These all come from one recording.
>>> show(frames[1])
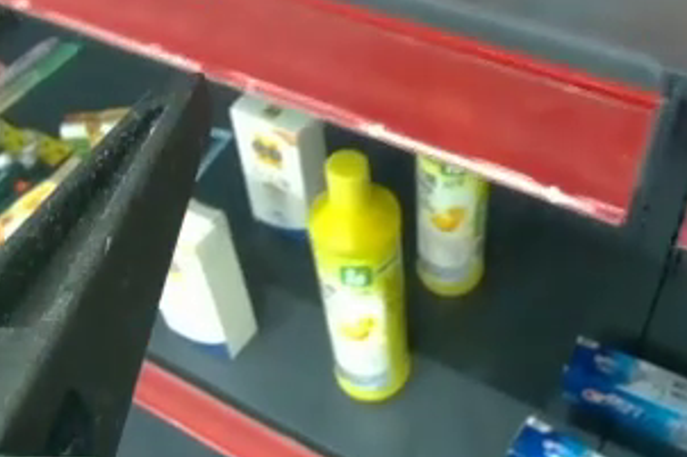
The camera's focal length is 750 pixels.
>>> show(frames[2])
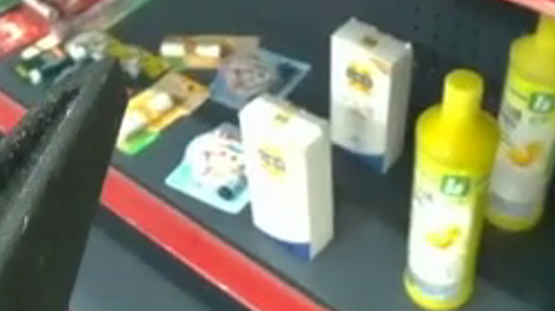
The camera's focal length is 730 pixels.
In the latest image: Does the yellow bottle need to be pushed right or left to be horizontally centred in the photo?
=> Left.
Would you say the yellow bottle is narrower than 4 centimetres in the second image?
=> No.
